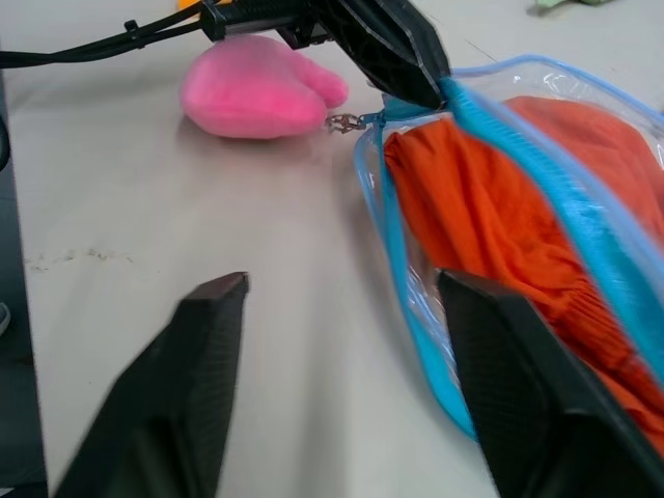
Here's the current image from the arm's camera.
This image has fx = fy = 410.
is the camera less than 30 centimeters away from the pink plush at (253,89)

yep

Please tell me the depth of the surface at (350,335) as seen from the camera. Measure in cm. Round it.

20 centimeters

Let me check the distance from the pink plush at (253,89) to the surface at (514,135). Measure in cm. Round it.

15 centimeters

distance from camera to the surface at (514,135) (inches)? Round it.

6 inches

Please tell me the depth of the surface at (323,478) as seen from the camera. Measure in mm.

160 millimeters

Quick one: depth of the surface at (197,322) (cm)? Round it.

7 centimeters

